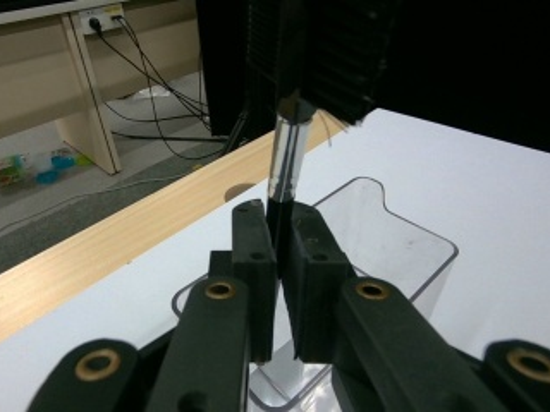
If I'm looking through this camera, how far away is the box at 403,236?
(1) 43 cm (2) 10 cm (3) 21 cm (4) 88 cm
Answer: (3) 21 cm
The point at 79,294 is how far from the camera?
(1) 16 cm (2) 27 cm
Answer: (2) 27 cm
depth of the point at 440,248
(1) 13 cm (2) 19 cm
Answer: (2) 19 cm
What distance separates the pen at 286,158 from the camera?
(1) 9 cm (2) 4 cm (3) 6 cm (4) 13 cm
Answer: (1) 9 cm
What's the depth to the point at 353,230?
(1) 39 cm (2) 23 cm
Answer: (2) 23 cm
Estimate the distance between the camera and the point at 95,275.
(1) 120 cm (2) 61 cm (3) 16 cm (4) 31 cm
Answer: (4) 31 cm
